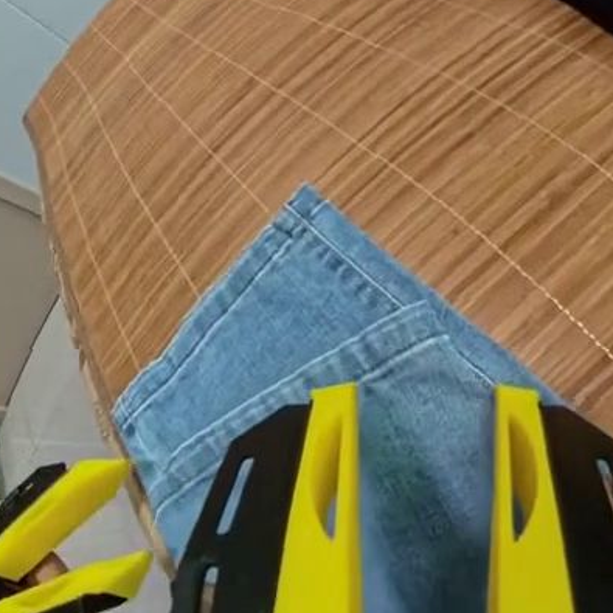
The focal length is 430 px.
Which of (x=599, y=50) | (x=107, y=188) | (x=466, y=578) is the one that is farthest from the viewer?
(x=107, y=188)

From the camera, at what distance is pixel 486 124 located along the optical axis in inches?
8.27

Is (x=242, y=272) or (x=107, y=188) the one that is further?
(x=107, y=188)

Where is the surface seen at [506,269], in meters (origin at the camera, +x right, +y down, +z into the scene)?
(0.087, -0.019, 0.179)

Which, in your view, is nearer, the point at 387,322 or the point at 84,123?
the point at 387,322

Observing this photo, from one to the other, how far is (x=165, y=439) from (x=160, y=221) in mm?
159

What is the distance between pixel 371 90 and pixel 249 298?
147 mm

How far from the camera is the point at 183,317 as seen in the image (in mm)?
270

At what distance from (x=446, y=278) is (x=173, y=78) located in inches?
14.20

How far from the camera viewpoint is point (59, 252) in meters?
0.407

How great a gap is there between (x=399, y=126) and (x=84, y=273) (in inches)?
10.98

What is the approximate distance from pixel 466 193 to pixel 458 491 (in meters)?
0.140

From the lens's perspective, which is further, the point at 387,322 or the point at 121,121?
the point at 121,121

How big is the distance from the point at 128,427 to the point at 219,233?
0.437 ft

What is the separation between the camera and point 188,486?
0.220m

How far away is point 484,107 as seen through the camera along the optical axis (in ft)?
0.704

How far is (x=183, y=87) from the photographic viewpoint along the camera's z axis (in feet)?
1.262

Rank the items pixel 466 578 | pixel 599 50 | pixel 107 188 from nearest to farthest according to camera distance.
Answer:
pixel 466 578
pixel 599 50
pixel 107 188

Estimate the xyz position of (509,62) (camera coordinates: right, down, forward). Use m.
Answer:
(0.106, -0.148, 0.218)

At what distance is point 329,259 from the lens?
222mm

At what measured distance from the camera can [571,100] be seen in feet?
0.626

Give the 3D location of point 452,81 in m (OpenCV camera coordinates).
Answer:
(0.076, -0.135, 0.232)

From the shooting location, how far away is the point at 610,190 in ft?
0.543
